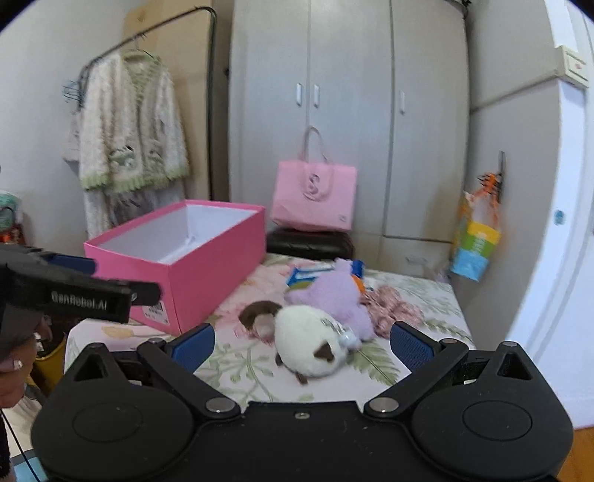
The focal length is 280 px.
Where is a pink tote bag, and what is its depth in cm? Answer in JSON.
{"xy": [314, 196], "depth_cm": 105.0}
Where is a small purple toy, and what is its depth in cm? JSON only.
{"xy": [335, 293], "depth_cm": 33.6}
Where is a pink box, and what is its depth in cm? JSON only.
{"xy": [199, 248], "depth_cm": 33.9}
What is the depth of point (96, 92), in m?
0.707
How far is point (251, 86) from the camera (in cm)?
100.7
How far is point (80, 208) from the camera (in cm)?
126.1
